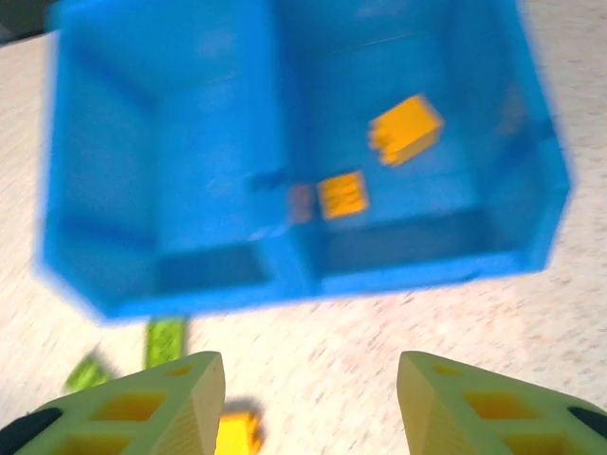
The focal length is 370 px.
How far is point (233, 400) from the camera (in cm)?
29.8
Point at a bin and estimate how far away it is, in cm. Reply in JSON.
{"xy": [191, 142], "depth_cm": 35.3}
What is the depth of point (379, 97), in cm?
32.3
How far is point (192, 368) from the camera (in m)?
0.079
